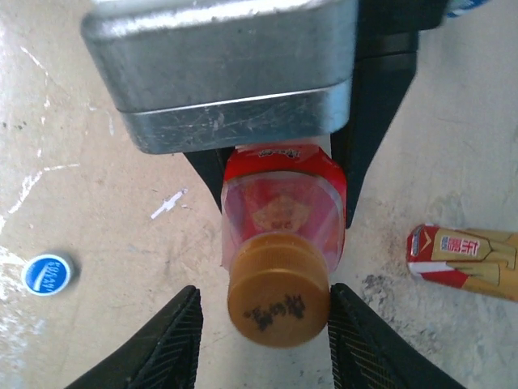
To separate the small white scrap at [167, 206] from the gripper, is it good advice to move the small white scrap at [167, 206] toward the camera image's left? yes
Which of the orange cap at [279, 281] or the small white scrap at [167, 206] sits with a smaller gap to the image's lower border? the orange cap
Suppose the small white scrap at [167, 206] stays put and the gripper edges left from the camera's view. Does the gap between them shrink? yes
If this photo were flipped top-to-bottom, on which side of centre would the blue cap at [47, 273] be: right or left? left
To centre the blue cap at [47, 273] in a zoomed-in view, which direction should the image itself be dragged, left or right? right
